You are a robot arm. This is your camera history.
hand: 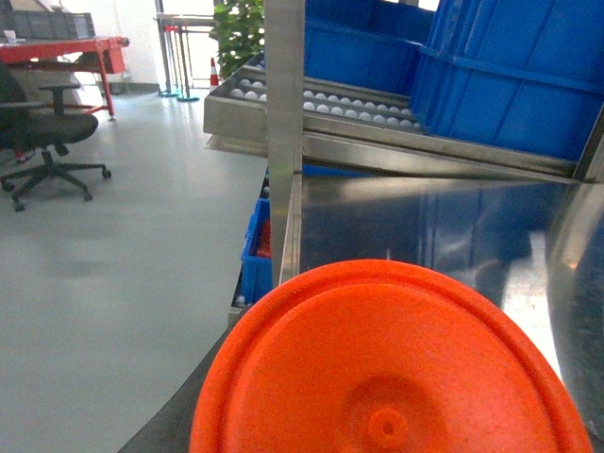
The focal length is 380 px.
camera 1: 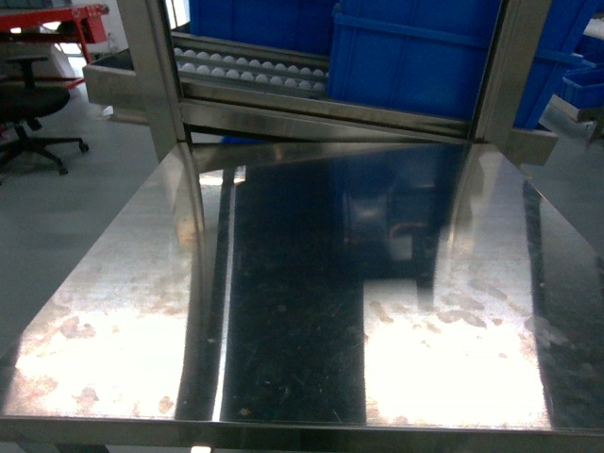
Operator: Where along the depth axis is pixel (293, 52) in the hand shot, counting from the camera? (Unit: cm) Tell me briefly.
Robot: Pixel (293, 52) in the hand shot sits about 62.6 cm away.
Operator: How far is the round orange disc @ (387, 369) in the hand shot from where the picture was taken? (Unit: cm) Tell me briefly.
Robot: Roughly 7.4 cm from the viewpoint.
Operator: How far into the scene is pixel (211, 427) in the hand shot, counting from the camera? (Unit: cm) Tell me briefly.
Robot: 6.9 cm from the camera.
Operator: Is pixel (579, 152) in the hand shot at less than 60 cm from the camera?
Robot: No
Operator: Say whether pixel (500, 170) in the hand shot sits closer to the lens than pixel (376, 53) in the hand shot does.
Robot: Yes
